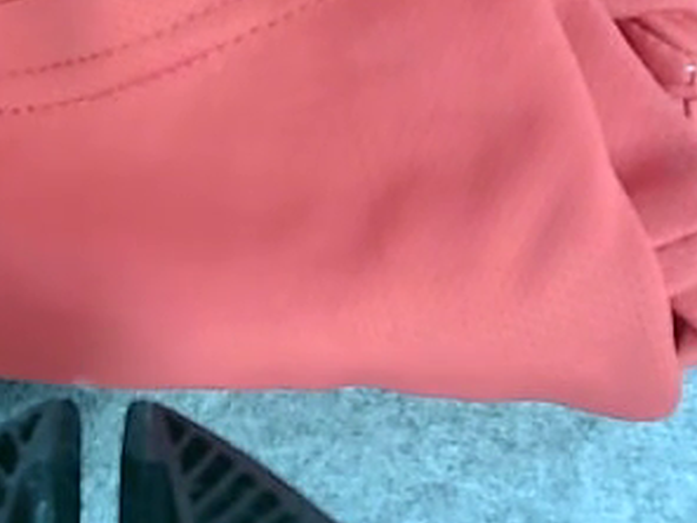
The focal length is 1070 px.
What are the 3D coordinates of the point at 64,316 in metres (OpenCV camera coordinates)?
(-0.037, 0.007, 0.137)

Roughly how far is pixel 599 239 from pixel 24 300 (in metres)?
0.074

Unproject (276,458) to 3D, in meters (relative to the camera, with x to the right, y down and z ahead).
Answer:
(-0.011, 0.031, 0.170)

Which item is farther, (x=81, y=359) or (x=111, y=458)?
(x=111, y=458)

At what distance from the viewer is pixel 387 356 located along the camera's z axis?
5.60 inches

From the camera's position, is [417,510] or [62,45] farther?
[417,510]

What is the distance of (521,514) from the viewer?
0.172 m

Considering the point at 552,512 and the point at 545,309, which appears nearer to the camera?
the point at 545,309

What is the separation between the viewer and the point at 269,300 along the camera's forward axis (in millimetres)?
139

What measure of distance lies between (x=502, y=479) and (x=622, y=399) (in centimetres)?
2.9

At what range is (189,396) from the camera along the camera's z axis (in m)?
0.166

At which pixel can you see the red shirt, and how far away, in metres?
(217, 189), 0.140 metres

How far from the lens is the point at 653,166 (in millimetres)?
156

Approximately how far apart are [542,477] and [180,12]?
90mm

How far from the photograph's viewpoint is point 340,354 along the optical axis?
141 millimetres

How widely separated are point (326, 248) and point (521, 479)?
0.055 meters

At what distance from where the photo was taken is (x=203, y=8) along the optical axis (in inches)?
5.55

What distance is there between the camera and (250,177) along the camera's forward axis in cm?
14.1
